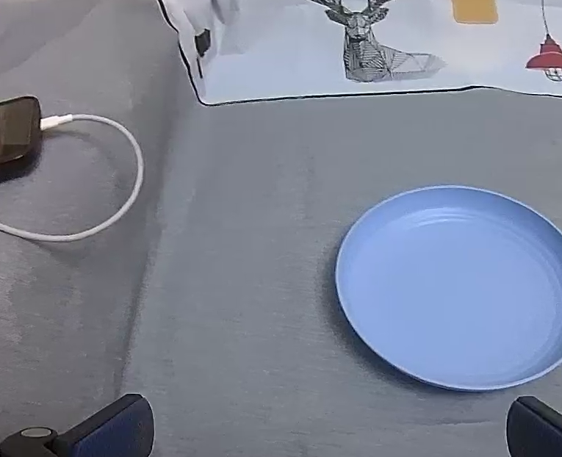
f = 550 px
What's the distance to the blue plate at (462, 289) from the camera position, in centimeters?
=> 40.4 centimetres.
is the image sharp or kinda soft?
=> It's a bit soft and grainy, but the main objects are still easy to make out.
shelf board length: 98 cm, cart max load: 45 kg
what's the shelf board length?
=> 98 cm
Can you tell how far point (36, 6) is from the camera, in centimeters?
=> 48.1 centimetres.
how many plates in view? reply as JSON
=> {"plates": 1}
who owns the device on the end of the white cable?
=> The photo doesn't show who owns it, so I can't tell.
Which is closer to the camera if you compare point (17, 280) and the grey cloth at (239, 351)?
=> Point (17, 280).
